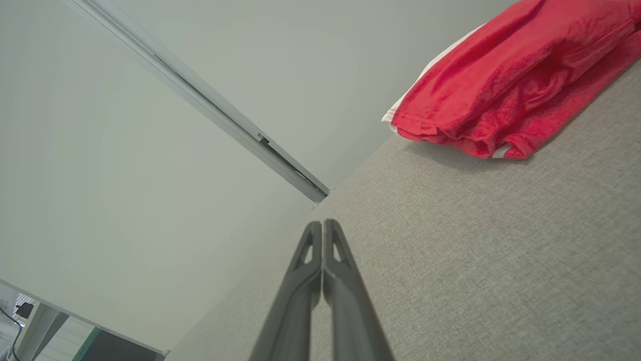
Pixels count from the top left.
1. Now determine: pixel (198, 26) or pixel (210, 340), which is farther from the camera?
pixel (198, 26)
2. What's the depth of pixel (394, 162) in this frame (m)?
0.356
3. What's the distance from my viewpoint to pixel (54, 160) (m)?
0.715
